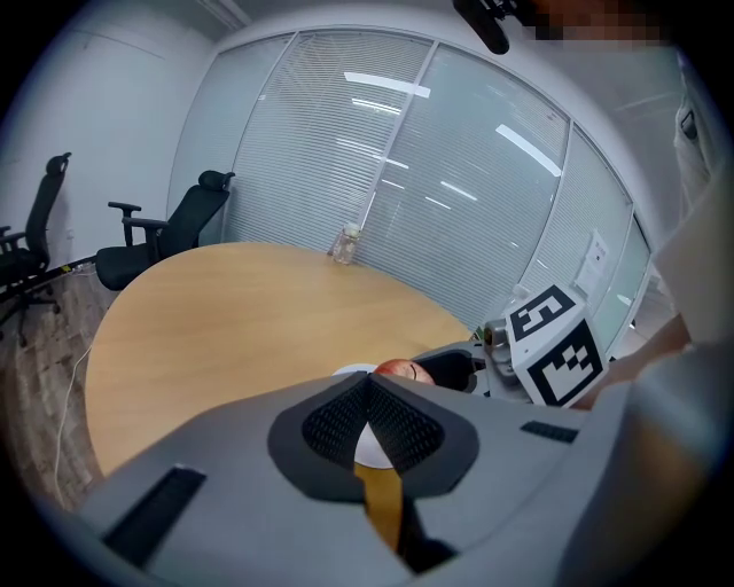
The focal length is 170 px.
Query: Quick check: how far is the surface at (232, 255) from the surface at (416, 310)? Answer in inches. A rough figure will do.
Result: I get 25 in.
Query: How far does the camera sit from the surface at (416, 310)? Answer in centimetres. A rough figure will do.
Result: Its depth is about 59 cm.
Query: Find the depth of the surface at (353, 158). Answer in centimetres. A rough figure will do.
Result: The depth is 86 cm.
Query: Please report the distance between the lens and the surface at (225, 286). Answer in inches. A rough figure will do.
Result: Maybe 12 in.
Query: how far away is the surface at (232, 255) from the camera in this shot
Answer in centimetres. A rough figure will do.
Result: Roughly 45 cm from the viewpoint.
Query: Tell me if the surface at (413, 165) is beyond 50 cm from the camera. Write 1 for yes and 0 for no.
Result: 1
